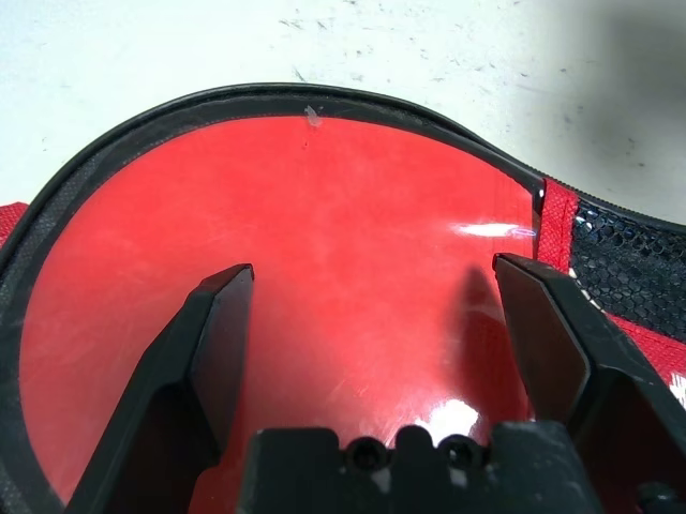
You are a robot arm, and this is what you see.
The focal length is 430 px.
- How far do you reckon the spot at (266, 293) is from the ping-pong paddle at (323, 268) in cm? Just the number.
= 1.4
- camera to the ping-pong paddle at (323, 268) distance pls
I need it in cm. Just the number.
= 8.6
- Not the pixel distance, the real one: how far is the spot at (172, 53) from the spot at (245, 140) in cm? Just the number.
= 5.6
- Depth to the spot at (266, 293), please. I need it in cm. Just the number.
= 9.1
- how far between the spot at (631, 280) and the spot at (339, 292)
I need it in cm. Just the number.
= 6.3
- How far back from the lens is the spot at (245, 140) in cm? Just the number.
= 9.7
